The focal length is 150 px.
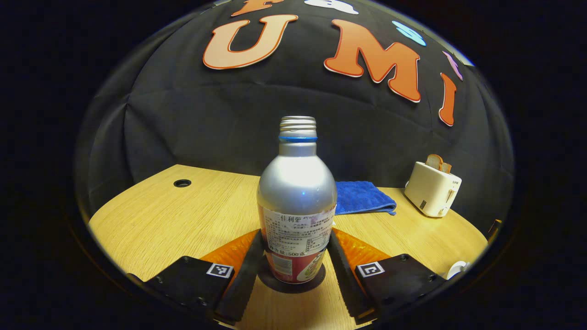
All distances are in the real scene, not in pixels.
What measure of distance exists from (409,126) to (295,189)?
53.9 centimetres

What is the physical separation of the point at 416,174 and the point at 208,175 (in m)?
0.73

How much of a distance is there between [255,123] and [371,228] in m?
0.41

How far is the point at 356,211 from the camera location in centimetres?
29.8

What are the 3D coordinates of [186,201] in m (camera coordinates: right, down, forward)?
(-0.238, 0.085, 0.257)

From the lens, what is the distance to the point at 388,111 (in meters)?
0.36

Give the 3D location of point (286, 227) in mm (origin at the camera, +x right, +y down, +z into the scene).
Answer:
(-4, 44, 89)

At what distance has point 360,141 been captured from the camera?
411 mm

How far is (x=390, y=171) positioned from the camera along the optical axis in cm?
46.5

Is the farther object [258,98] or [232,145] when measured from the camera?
[232,145]

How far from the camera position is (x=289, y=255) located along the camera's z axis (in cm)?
9.6

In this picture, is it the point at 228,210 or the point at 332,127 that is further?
the point at 332,127

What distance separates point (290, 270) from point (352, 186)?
37.0 cm

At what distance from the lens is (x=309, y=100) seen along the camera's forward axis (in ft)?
1.16

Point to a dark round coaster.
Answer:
(293,288)

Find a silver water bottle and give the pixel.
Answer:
(297, 192)

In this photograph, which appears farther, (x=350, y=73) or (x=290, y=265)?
(x=350, y=73)

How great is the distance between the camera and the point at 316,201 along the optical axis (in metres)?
0.09

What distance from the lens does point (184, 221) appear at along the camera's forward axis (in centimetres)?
19.7
